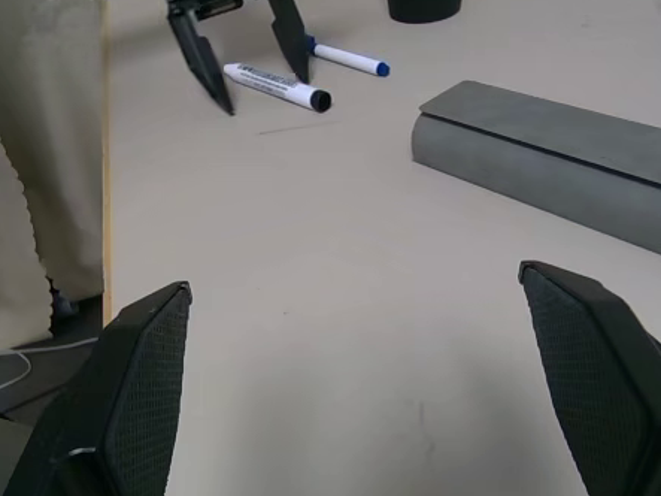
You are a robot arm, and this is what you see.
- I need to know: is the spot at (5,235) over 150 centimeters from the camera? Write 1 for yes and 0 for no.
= 0
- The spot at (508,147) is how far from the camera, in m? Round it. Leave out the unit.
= 0.30
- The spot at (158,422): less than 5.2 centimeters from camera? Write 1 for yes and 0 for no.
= 0
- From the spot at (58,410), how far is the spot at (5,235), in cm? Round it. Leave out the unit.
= 127
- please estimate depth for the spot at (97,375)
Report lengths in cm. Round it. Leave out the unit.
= 9
